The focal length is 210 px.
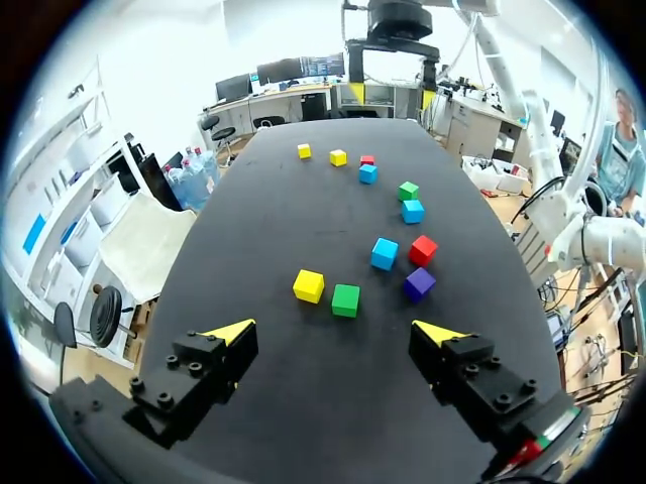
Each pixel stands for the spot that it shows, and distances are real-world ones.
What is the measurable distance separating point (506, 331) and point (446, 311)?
0.361 feet

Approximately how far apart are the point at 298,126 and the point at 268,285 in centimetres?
72.7

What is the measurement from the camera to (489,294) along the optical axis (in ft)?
0.840

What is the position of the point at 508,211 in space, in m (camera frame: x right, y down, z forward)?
(1.642, -0.331, 1.466)

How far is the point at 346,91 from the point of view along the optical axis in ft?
7.661

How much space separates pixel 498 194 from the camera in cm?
163.0

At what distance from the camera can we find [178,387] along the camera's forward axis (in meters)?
0.043

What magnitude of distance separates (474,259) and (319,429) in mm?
338

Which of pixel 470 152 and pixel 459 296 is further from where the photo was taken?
pixel 470 152

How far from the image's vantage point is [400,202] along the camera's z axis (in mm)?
402

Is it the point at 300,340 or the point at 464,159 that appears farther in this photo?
the point at 464,159

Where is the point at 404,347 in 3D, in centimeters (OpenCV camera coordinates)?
(8.7, 12.3, 22.9)

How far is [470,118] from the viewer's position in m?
1.384

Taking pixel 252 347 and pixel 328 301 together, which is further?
pixel 328 301

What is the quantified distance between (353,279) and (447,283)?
0.465 feet

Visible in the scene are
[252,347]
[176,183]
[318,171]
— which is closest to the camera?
[252,347]

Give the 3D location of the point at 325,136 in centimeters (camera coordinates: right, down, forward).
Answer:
(-2.5, -37.7, 65.8)

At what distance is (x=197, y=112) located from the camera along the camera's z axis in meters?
2.051

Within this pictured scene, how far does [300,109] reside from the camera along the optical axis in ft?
8.569

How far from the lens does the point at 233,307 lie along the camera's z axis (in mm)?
277

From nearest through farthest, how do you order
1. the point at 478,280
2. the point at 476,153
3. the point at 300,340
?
1. the point at 300,340
2. the point at 478,280
3. the point at 476,153

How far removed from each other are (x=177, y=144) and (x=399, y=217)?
2.745 metres

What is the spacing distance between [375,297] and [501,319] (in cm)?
20.1
